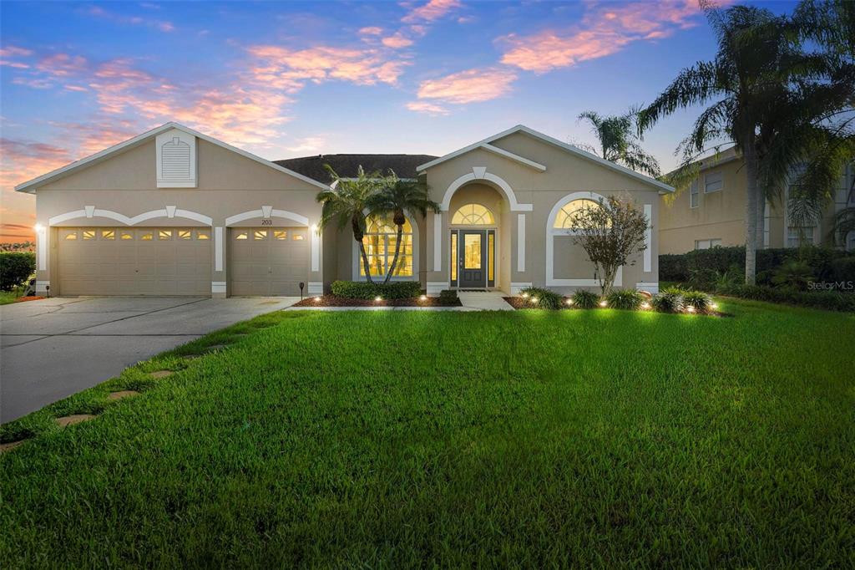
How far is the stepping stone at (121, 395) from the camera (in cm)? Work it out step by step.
Edges: (108, 397), (138, 392)
Real size ≈ 32.8 cm
Apparent size = sqrt((138 - 108)^2 + (397 - 392)^2) = 30 px
Focal length ≈ 440 px
Depth = focal length * real size / apparent size = 440 * 32.8 / 30 = 481.1 cm
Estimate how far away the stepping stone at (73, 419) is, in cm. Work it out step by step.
Edges: (57, 423), (95, 415)
Real size ≈ 35.9 cm
Apparent size = sqrt((95 - 57)^2 + (423 - 415)^2) = 39 px
Depth = focal length * real size / apparent size = 440 * 35.9 / 39 = 405.0 cm
